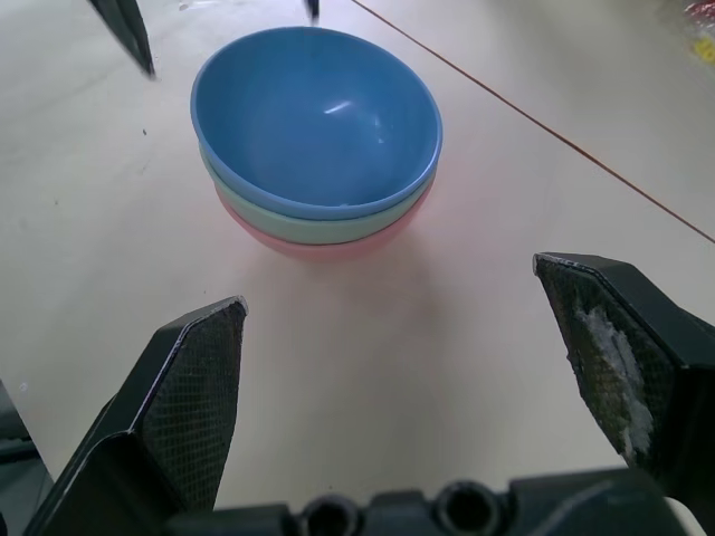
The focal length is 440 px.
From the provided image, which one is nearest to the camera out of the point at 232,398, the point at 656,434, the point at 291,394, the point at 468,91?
the point at 656,434

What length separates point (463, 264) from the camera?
281 millimetres

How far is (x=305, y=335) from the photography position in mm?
249

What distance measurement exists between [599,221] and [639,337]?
28.6cm

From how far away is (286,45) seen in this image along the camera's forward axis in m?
0.25

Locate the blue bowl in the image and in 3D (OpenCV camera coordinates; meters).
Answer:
[315, 118], at (-0.023, -0.094, 0.277)

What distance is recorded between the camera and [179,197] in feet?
0.93

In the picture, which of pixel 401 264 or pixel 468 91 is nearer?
pixel 401 264

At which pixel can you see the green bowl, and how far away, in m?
(317, 222), 0.198 m

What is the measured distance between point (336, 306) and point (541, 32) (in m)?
0.35

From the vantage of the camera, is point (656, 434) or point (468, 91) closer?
point (656, 434)

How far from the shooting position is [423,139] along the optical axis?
0.24m

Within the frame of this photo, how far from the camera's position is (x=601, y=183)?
1.085 ft

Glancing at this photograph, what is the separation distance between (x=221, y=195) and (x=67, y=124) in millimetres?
179

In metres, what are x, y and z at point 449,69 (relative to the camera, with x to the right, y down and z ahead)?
(0.083, -0.168, 0.373)

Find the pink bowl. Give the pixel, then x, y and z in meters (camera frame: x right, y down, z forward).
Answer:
(325,250), at (-0.013, -0.009, 0.226)

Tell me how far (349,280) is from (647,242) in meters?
0.22

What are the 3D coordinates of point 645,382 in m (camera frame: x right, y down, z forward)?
(0.043, 0.017, 0.064)

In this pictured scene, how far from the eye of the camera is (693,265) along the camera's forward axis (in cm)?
30.4

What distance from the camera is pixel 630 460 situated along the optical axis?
0.226 feet
